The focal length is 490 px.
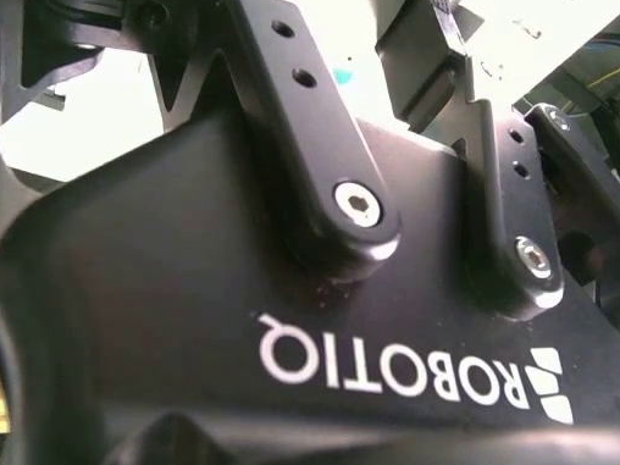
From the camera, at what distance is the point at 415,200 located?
9.6 centimetres

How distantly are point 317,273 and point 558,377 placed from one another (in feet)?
0.164

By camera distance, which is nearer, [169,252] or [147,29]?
[169,252]

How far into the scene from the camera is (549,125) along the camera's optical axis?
0.441 feet

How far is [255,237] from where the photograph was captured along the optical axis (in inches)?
2.99

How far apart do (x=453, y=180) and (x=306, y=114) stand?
0.132 ft

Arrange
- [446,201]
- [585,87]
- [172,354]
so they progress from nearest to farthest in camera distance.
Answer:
[172,354] < [446,201] < [585,87]

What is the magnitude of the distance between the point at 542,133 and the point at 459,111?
1.10 inches

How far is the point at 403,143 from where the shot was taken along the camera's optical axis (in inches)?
4.16

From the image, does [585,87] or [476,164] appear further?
[585,87]

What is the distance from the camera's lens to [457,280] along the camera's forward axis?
89mm

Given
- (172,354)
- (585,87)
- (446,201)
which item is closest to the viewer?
(172,354)

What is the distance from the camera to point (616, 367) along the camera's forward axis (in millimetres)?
95

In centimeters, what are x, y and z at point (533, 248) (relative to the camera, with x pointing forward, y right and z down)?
(9.2, 4.3, 0.3)

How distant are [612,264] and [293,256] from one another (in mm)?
87

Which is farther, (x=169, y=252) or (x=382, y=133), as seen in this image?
(x=382, y=133)

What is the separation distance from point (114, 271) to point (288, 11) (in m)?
0.066

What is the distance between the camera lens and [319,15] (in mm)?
155

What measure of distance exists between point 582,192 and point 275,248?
9.4 centimetres

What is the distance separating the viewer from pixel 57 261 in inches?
2.45

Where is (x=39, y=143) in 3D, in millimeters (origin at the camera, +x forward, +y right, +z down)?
(465, -252, -83)

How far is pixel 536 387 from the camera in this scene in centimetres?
8.2

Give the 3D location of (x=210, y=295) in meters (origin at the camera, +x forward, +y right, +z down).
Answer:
(0.067, -0.014, 0.009)
